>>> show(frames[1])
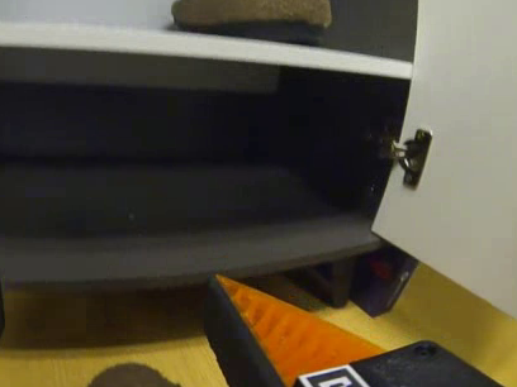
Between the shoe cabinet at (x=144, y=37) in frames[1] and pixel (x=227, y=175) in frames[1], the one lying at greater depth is pixel (x=227, y=175) in frames[1].
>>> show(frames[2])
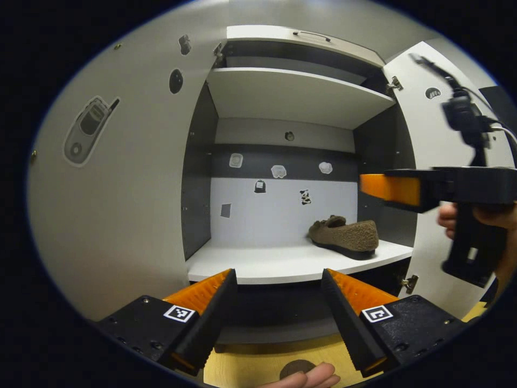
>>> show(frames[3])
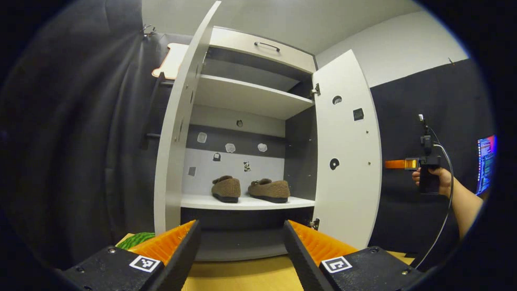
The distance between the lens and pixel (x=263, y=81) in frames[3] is 30.5 inches.
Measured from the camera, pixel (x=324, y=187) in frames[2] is 20.0 inches away.
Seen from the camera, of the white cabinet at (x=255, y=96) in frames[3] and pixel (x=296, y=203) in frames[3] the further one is the white cabinet at (x=255, y=96) in frames[3].
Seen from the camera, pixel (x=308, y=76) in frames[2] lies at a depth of 11.2 inches.
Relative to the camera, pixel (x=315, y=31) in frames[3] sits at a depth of 54.8 inches.
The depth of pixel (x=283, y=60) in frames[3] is 24.5 inches.
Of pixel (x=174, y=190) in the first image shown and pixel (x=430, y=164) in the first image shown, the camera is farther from pixel (x=174, y=190) in the first image shown.
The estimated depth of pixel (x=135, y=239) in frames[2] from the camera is 4.8 inches.
